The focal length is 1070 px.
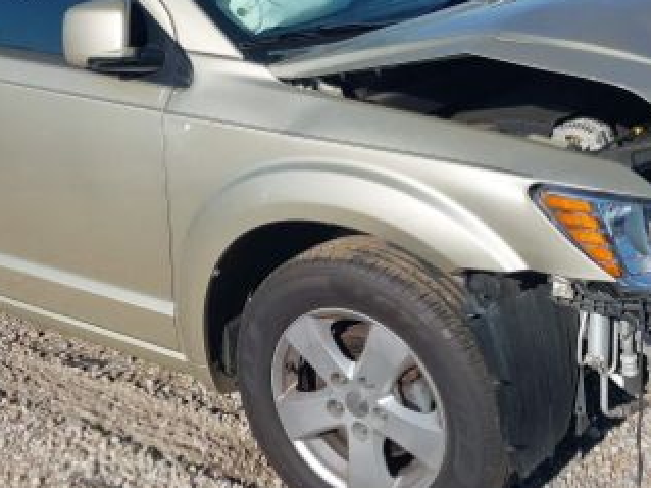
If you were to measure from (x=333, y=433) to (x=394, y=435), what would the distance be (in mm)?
261

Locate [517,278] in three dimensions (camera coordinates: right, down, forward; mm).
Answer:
(462, 81, 2641)

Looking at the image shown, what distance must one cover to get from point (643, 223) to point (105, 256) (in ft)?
5.34

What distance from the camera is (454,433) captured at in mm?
2686

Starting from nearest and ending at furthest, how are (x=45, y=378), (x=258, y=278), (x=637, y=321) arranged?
(x=637, y=321) < (x=258, y=278) < (x=45, y=378)

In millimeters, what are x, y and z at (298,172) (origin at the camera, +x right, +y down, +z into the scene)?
(-69, -186, 2779)

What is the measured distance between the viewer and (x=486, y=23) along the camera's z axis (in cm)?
267

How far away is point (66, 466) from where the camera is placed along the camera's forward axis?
3408 mm

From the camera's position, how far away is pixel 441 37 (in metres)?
2.63

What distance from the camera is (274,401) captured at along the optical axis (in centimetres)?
300

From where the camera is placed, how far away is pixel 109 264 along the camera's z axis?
10.9 ft

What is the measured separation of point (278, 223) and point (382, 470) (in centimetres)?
71

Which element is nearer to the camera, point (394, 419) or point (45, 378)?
point (394, 419)

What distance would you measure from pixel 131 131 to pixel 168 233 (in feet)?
1.05

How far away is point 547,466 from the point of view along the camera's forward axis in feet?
10.7

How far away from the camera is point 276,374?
299cm

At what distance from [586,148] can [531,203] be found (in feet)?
1.17

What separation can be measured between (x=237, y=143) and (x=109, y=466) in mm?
1178

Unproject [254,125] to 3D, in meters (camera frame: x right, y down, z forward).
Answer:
(-0.19, -0.32, 2.86)

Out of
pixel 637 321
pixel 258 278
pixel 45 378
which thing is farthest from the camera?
pixel 45 378

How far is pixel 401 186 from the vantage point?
8.64ft

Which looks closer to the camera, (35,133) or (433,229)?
(433,229)

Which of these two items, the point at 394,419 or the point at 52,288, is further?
the point at 52,288
